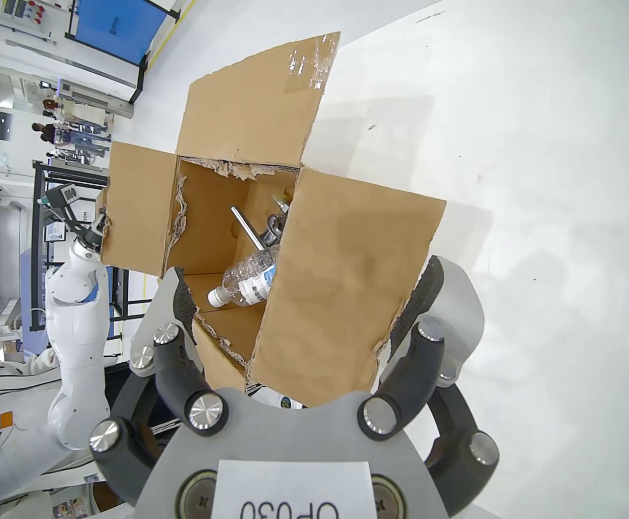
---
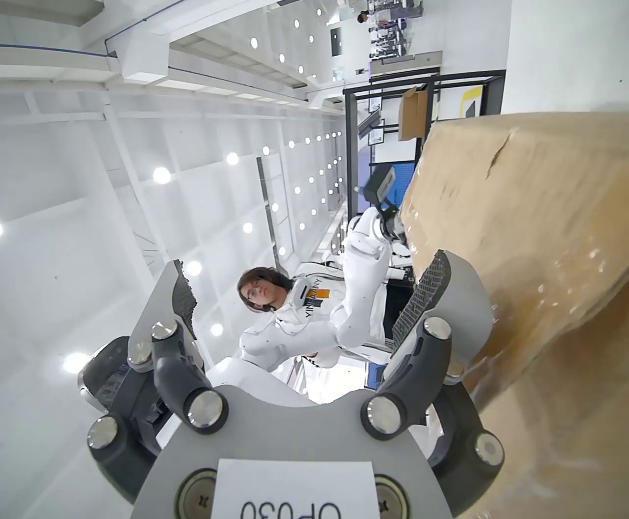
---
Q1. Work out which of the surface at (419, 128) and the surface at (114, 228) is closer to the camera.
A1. the surface at (419, 128)

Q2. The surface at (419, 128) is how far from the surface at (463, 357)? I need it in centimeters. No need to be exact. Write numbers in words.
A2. one hundred forty centimetres

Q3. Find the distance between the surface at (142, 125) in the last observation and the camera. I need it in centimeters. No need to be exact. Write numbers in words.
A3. three hundred twenty-two centimetres

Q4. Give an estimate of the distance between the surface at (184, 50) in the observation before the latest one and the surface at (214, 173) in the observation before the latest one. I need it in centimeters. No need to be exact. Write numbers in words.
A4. three hundred thirty-four centimetres

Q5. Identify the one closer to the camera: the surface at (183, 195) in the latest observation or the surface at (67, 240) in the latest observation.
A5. the surface at (67, 240) in the latest observation

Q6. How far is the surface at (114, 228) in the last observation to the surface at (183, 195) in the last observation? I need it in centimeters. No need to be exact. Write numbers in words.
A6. one hundred seven centimetres

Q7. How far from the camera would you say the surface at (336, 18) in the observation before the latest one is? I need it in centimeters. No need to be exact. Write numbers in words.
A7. one hundred sixteen centimetres

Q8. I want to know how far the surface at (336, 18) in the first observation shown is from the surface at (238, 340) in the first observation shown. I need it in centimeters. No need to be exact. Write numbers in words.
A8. one hundred sixty-two centimetres

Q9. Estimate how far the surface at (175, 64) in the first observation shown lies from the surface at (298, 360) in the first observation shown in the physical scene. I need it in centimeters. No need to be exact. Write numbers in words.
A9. three hundred eighty-five centimetres

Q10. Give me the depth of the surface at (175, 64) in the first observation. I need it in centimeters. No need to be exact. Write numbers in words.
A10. two hundred seventy-seven centimetres

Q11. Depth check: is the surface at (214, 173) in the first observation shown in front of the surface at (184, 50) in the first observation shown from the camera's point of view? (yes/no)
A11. yes

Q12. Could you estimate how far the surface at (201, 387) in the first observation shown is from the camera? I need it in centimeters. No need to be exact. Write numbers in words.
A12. seven centimetres

